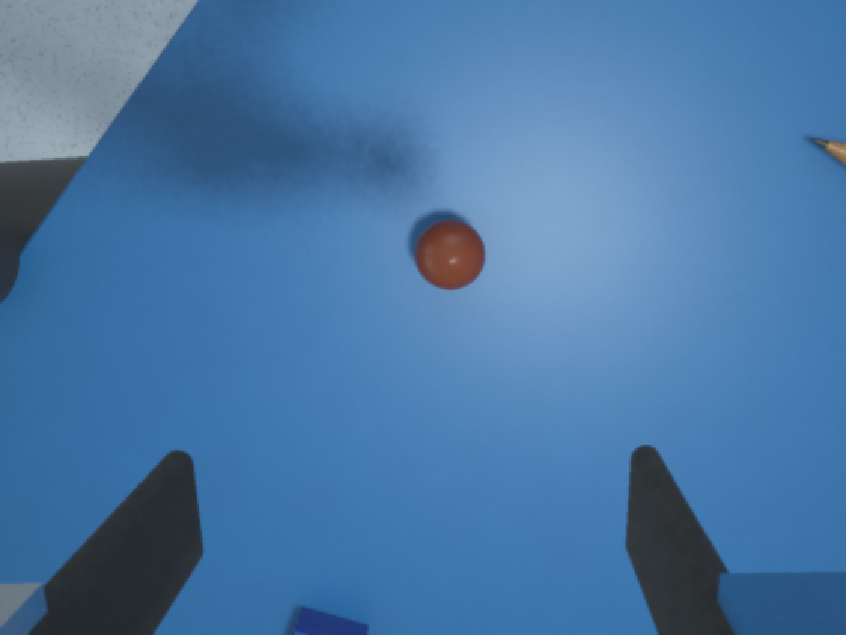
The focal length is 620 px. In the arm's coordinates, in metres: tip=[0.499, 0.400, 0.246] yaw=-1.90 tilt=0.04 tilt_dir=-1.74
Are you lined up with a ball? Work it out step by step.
Ball: pixel (450, 255)
Where the gripper would land: (436, 257)
Gap right in the picture ~ 0.008 m
Gap up in the picture ~ 0.002 m
Picture right, in the arm's axes = (cos(yaw), sin(yaw)) = (cos(-1.90), sin(-1.90)) = (-0.323, -0.946)
Picture up, in the arm's axes = (-sin(yaw), cos(yaw)) = (0.946, -0.323)
Move = gap right * picture right + gap up * picture up = 0.008 * (-0.323, -0.946) + 0.002 * (0.946, -0.323) = (-0.001, -0.008) m
Goal = tip + move = (0.499, 0.400) + (-0.001, -0.008) = (0.498, 0.392) m
Distance to move = sqrt((-0.001)**2 + (-0.008)**2) = 0.008 m
Lined up (within 0.02 m)? 0.008 < 0.02, so yes
